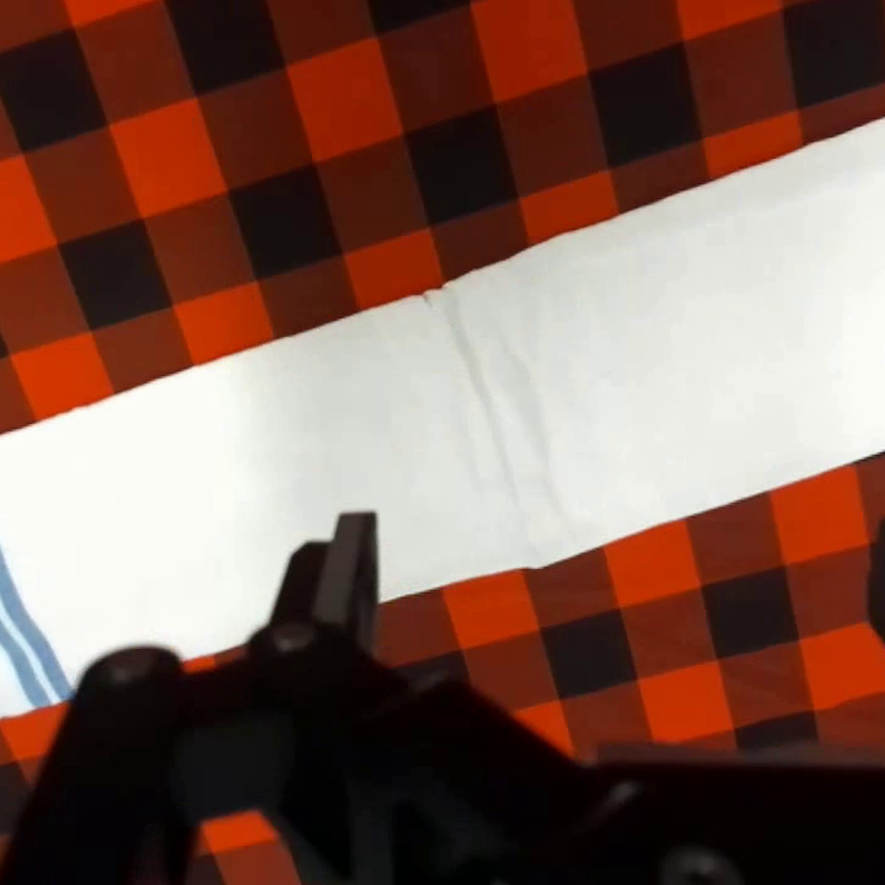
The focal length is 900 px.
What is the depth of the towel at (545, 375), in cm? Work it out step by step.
Physical span ~ 14.3 cm
Edge pixels: (508, 260), (600, 543)
Span in pixels = sqrt((600 - 508)**2 + (543 - 260)**2) = 298 px
Depth = focal length * physical span / span in pixels = 900 * 14.3 / 298 = 43.2 cm
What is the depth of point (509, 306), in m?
0.407
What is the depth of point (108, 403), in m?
0.424
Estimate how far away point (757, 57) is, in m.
0.376
